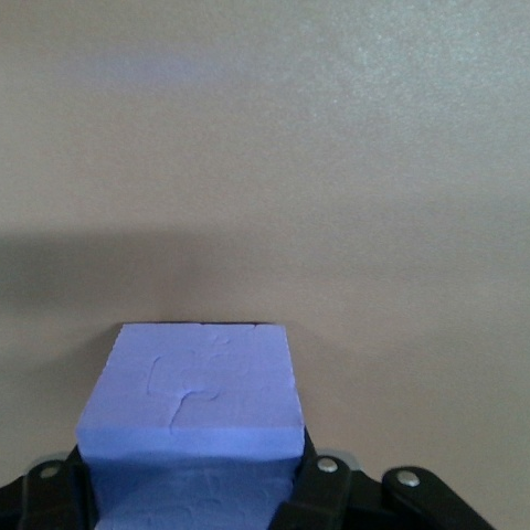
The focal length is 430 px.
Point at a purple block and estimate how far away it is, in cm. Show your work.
Position in the image: (190, 430)
Edges: (77, 426), (303, 426)
Span in pixels = 303 - 77 = 226 px
Real span: about 5.9 cm
Distance = focal length * real span / span in pixels = 430 * 5.9 / 226 = 11.2 cm
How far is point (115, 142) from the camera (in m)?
0.159
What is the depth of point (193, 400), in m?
0.120
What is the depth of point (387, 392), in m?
0.183
